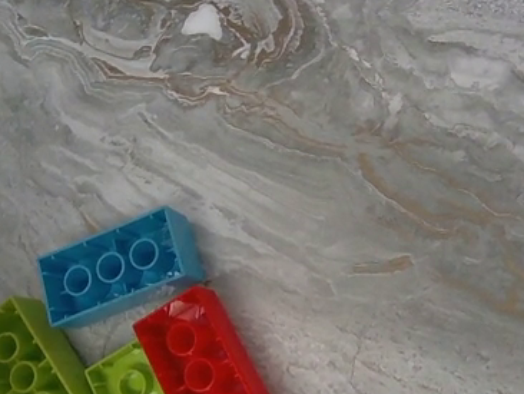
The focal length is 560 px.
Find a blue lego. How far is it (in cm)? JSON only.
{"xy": [100, 275], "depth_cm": 23.2}
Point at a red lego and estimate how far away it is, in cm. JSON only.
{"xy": [215, 393], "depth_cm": 21.8}
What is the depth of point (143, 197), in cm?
26.0
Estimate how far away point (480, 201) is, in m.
0.229
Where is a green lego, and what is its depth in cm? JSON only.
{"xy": [25, 361], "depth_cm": 23.5}
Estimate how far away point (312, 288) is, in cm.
23.7
